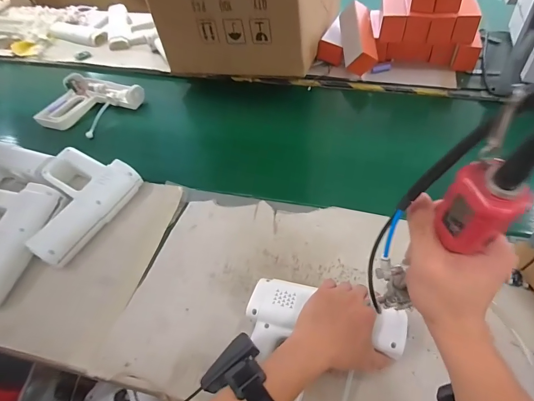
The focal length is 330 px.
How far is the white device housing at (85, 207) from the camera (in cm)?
63.2
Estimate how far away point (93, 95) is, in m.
0.833
